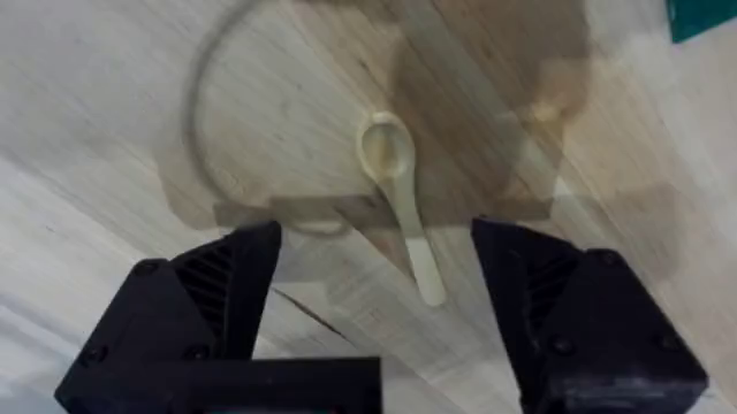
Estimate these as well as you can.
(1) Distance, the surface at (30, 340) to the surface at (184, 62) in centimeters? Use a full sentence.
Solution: Measured in 3D, the distance from the surface at (30, 340) to the surface at (184, 62) is 20.3 centimeters.
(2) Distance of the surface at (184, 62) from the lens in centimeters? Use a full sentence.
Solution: The depth of the surface at (184, 62) is 17.1 centimeters.
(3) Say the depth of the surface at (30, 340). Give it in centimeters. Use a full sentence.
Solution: Relative to the camera, the surface at (30, 340) sits at a depth of 24.9 centimeters.
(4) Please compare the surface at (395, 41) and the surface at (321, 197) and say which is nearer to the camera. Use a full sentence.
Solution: Of the two, the surface at (395, 41) and the surface at (321, 197), the one nearest the camera is the surface at (395, 41).
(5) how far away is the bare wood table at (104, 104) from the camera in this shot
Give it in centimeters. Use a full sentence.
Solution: Looking through the camera, the bare wood table at (104, 104) is about 17.9 centimeters away.
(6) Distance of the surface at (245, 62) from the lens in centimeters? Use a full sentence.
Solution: The surface at (245, 62) sits 17.1 centimeters from the camera.
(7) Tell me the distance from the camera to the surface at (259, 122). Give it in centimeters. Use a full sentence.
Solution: The surface at (259, 122) lies at roughly 18.3 centimeters from the camera.
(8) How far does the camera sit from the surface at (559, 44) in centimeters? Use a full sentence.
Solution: The surface at (559, 44) is at a depth of 16.9 centimeters.
